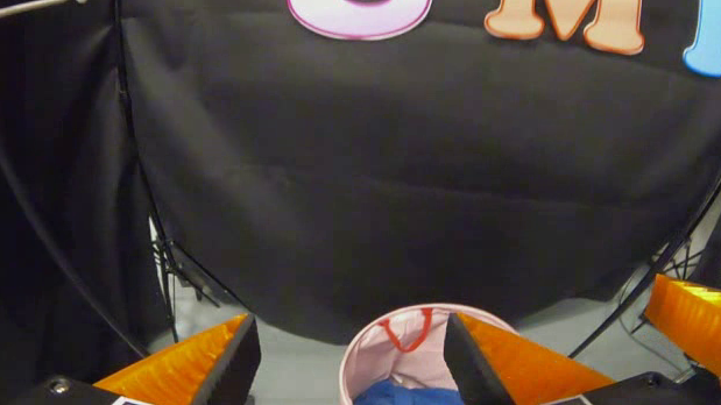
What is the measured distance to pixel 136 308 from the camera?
89.7cm

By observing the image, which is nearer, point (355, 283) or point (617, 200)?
point (617, 200)

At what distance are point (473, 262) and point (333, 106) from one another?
20.55 inches

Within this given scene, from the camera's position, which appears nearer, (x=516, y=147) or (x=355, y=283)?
(x=516, y=147)

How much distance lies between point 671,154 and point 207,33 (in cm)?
101.7

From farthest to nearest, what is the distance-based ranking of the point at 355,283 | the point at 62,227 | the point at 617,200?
the point at 355,283 > the point at 617,200 > the point at 62,227

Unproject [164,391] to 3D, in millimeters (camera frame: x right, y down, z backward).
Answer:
(-59, 68, -90)

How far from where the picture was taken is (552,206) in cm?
73.2

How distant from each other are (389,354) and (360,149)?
498mm

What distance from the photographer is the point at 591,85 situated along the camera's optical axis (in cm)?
58.5

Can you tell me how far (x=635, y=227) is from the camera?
0.71m

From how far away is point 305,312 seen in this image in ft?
3.49

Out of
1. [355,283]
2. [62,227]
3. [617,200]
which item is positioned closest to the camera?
[62,227]

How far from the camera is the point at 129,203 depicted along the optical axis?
0.79m

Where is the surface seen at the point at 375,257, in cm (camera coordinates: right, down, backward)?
(3.7, 15.3, -89.2)

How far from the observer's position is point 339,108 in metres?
0.68

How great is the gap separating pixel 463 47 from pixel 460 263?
55.7cm

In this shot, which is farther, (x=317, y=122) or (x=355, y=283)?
(x=355, y=283)

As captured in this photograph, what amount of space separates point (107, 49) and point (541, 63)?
861 mm

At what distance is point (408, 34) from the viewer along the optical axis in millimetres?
591

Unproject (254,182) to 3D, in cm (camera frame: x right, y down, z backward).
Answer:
(-23.1, -4.8, -78.6)

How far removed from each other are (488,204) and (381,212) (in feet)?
0.77

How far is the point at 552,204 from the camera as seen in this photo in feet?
2.39
